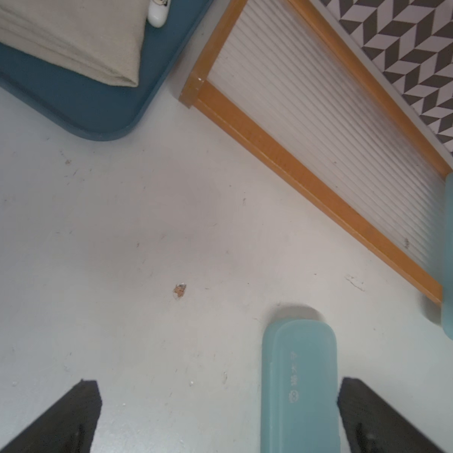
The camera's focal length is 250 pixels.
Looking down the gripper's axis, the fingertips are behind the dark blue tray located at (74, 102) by 147 millimeters.
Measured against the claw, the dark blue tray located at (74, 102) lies left.
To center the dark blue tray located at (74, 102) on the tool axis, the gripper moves 97 millimeters left and 90 millimeters up.
